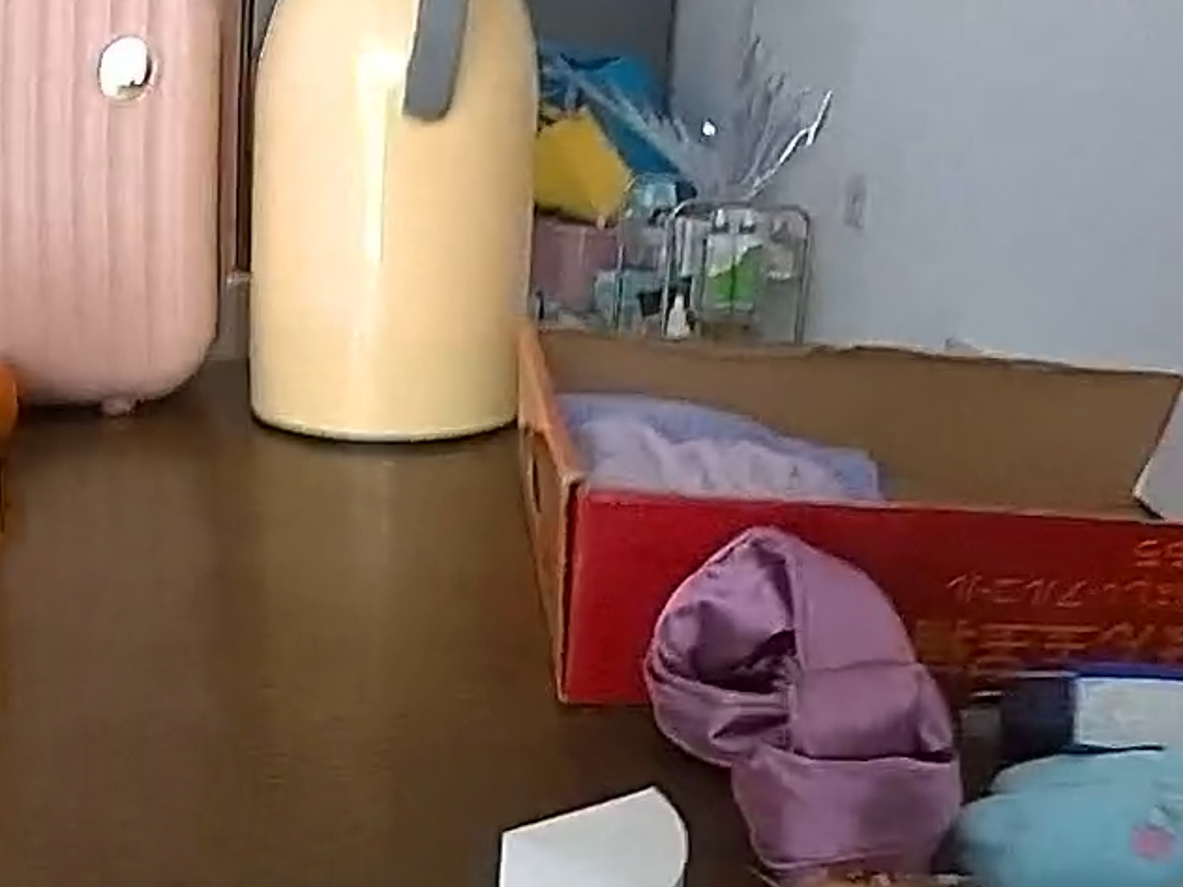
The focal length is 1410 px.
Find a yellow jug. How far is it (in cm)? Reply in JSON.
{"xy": [389, 145], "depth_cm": 60.6}
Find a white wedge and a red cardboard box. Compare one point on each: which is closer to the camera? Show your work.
White wedge: pixel (597, 865), depth ≈ 32.1 cm
Red cardboard box: pixel (964, 574), depth ≈ 42.2 cm
Compare the depths: 32.1 < 42.2
Closer: white wedge
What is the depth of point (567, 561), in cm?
41.4
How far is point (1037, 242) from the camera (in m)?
1.614
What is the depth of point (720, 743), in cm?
38.5
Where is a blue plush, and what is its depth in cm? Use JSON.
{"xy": [1127, 846], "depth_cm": 31.3}
